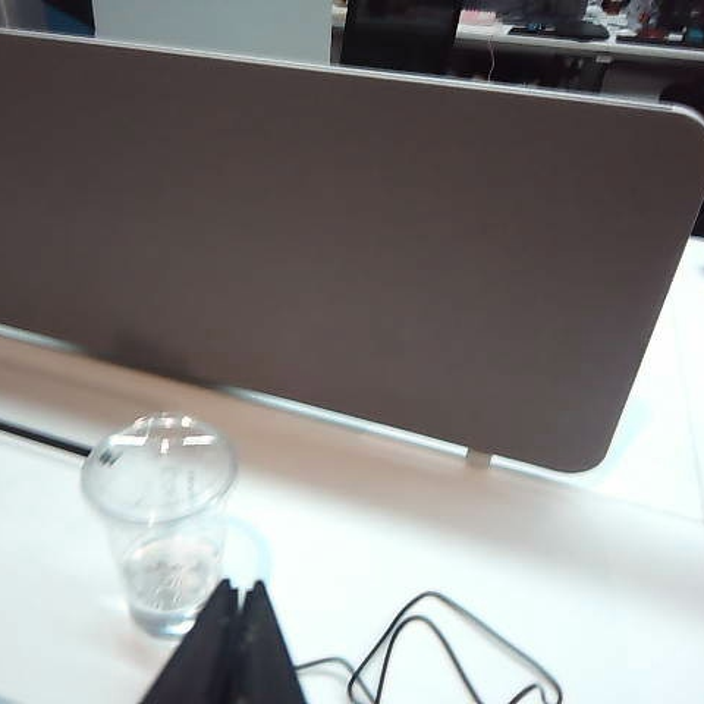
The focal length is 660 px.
How far must the fingertips go to be at the cup located at (157, 480)?
Answer: 33.0 cm.
